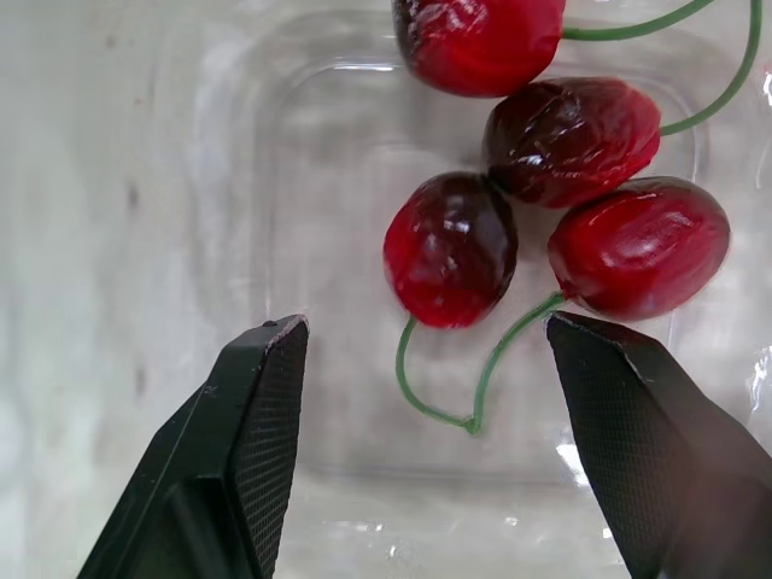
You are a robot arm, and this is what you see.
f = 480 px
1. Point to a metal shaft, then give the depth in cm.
No metal shaft in view, so I can't say.
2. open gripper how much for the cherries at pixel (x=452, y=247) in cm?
Looks like 2.9 centimetres.
